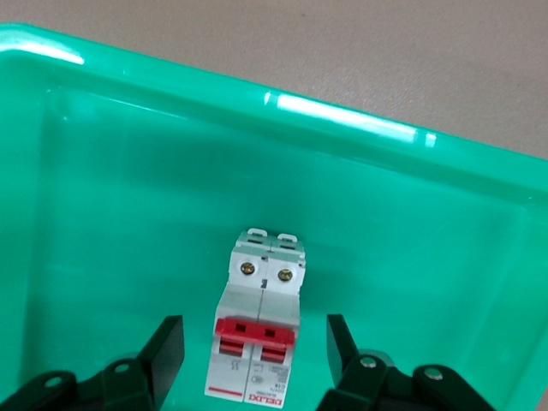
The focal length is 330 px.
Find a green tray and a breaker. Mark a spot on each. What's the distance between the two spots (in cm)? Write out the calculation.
Green tray: at (141, 160), depth ≈ 18.7 cm
Breaker: at (258, 316), depth ≈ 13.4 cm
Offset in the image plane ≈ 9.9 cm
Depth offset = 18.7 − 13.4 = 5.3 cm
Distance = √(offset in the image plane² + depth offset²) = √(9.9² + 5.3²) = 11.2 cm
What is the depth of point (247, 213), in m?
0.191
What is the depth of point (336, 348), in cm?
12.6
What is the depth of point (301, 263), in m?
0.153
